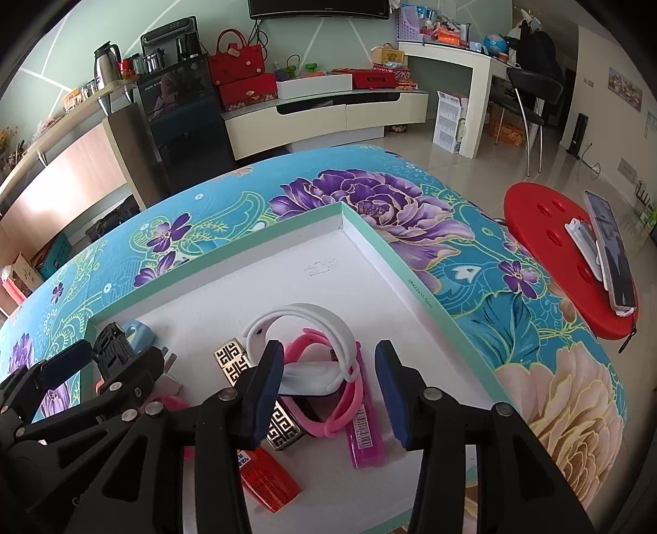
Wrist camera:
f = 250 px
What's the straight distance from point (421, 159) over to point (503, 137)?
A) 435.6 cm
B) 122.1 cm
C) 230.7 cm
B)
Check whether point (524, 176) lies at a greater depth than point (213, 402).
A) Yes
B) No
A)
Please compare point (254, 477) and point (421, 159) and say which is nearer to the camera.
A) point (421, 159)
B) point (254, 477)
B)
How far from the camera would you say point (251, 129) is?
A) 48.4 cm
B) 216.3 cm
C) 102.3 cm
D) 457.5 cm
C)
How long would a straight line from point (453, 111) to point (254, 477) be?
A) 348.5 cm
B) 173.4 cm
B)
camera to point (453, 111) longer than camera to point (503, 137)?
A) No
B) Yes
A)
What's the distance between point (524, 176) and point (213, 402)?
A) 422.2 cm
B) 94.0 cm
C) 894.9 cm
D) 199.2 cm
D)
